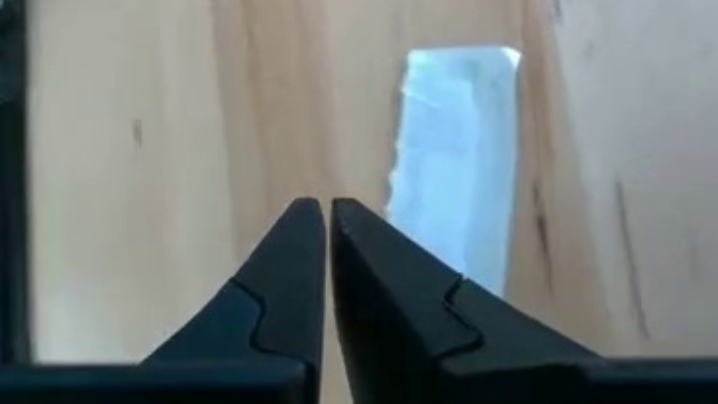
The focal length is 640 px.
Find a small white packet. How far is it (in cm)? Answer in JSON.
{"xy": [452, 177], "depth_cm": 11.6}
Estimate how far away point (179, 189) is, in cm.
15.0
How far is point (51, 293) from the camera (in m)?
0.170
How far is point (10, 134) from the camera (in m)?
0.186
